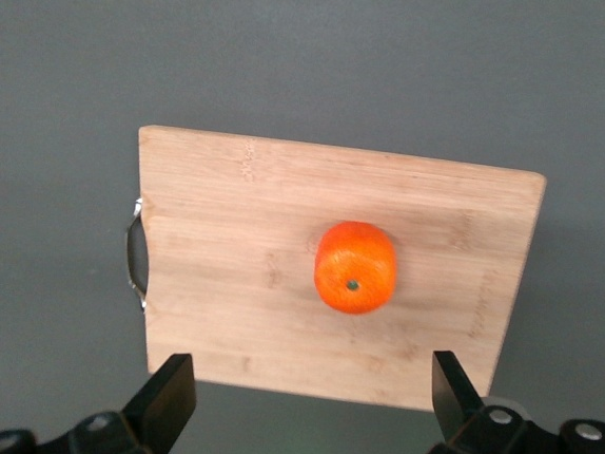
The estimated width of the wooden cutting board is 324 mm.
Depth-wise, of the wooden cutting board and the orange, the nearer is the orange.
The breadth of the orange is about 60 mm.
